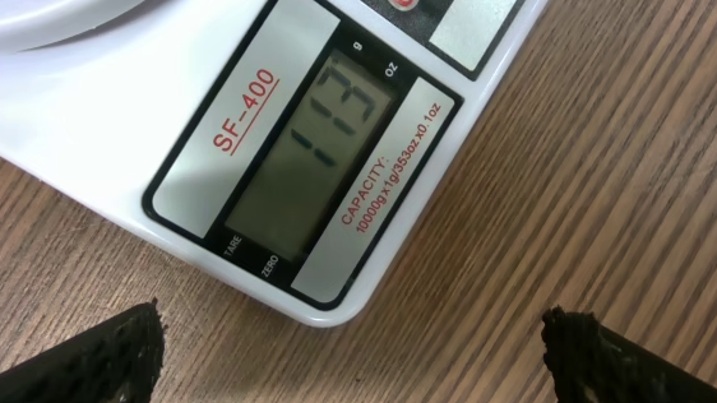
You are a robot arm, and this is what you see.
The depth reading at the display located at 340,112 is 105 mm.
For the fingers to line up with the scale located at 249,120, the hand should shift 27 mm to the left.
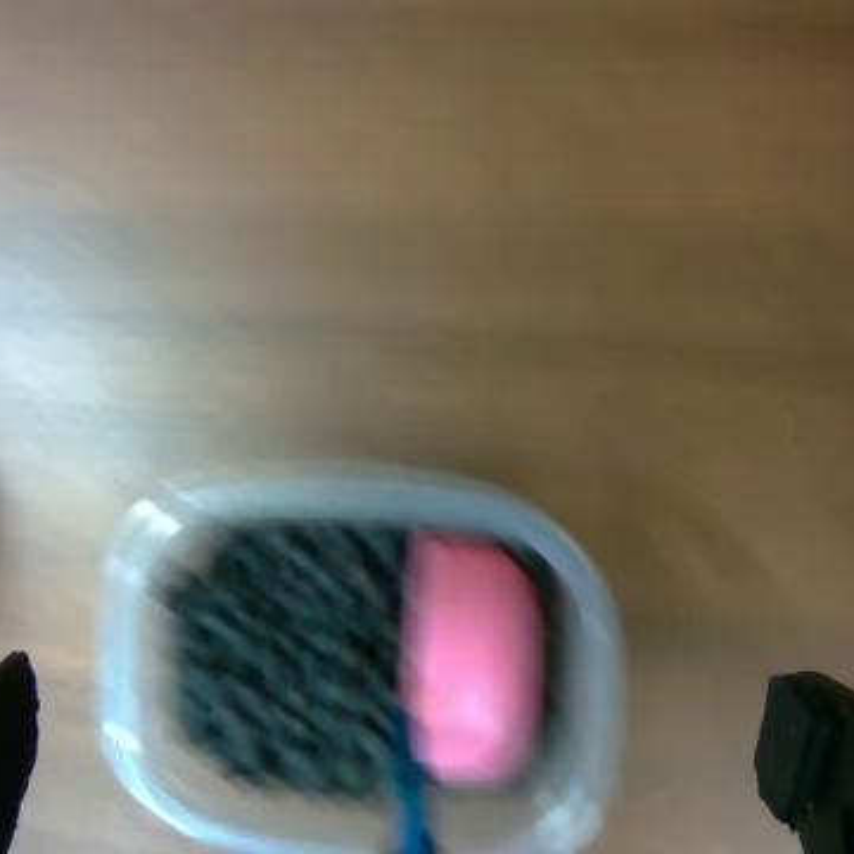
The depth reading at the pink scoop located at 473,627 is 219 mm.
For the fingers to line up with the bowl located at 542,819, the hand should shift 39 mm to the right.
